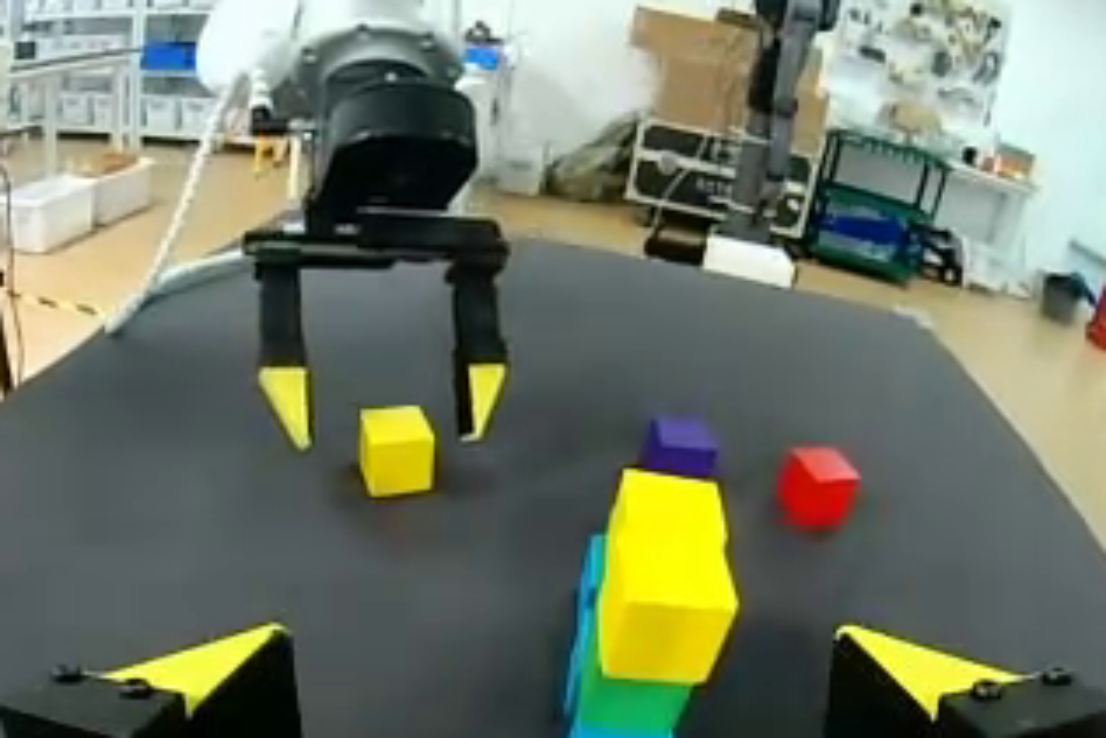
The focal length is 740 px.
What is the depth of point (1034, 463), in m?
0.484
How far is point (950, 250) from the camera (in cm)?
410.0
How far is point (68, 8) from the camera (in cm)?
378.1
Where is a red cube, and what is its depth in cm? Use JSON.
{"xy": [820, 484], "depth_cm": 36.3}
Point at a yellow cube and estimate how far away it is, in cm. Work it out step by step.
Pixel: (393, 431)
Edge pixels: (397, 407), (397, 494)
Size in the image = 494 - 407 = 87 px
Actual size ≈ 4.1 cm
Depth = focal length * actual size / size in the image = 740 * 4.1 / 87 = 34.9 cm
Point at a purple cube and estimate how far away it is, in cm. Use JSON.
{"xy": [680, 442], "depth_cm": 37.5}
